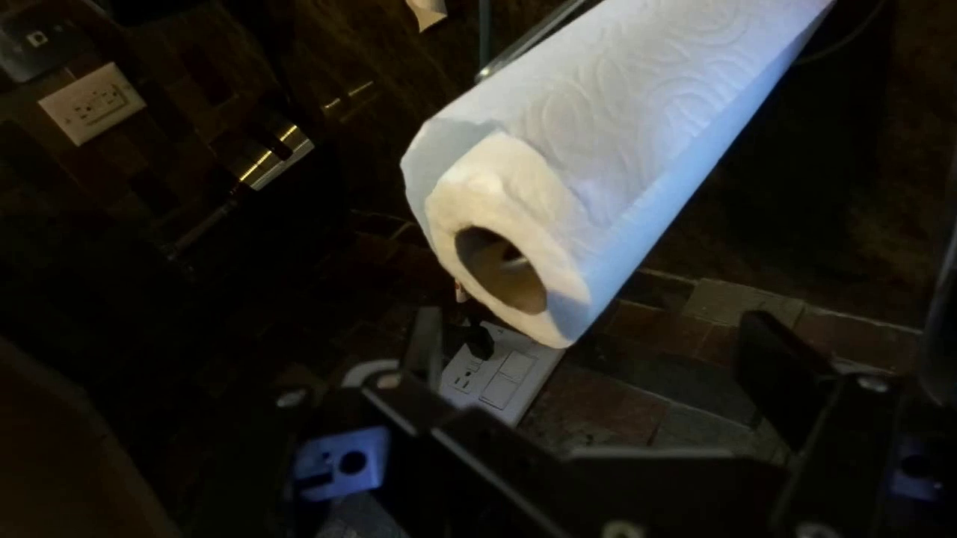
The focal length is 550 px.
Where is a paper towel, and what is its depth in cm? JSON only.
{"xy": [556, 167], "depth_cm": 15.8}
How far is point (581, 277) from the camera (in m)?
0.178
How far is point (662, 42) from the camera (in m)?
0.194
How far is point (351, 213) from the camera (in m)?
1.033
